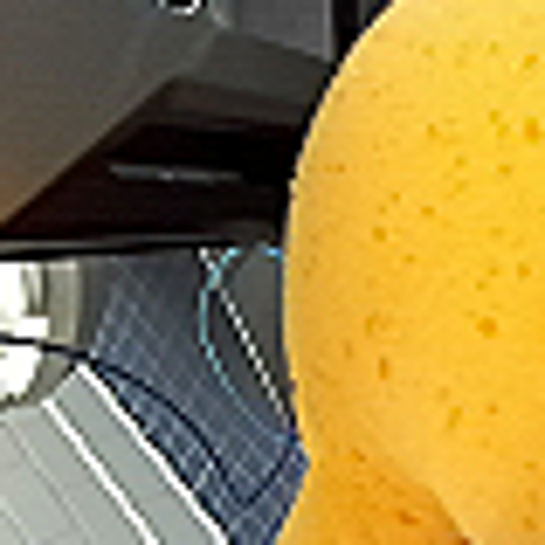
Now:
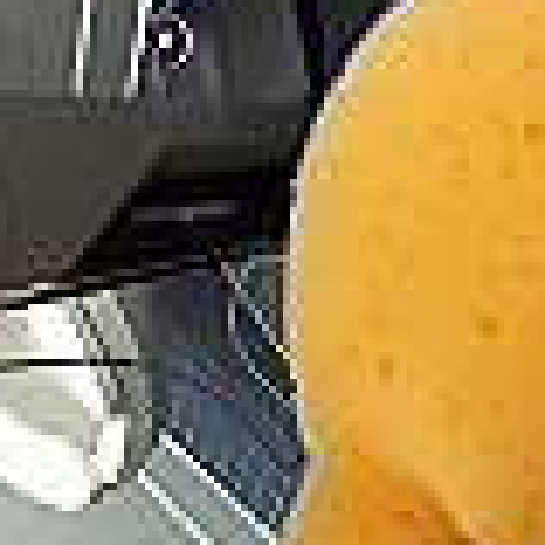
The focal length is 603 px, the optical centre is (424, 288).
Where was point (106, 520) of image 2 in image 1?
[11, 455]
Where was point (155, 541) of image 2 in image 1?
[65, 491]
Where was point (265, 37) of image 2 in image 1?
out of view
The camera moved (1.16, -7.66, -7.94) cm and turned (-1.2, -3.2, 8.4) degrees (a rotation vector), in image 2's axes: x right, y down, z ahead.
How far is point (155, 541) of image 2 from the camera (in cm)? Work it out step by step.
Same point in image 1: (65, 491)
Lens distortion: small
Corrected for the turn = (65, 491) rotated by (1.2, 3.2, -8.4) degrees = (142, 517)
Disparity in y = 517 - 541 = -24 px
Pixels from centre = 517 - 288 = 229 px
Depth = (focal length * move down - pixels from centre * move ahead) / disparity = (603 * (-7.66) - 229 * (-7.94)) / (-24) = (-4618.98 - (-1818.26)) / (-24) = -2800.72 / (-24) = 116.7 cm
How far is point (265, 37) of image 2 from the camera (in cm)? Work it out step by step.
Same point in image 1: out of view, so can't triangulate
Depth by eye ≈ 63.5 cm
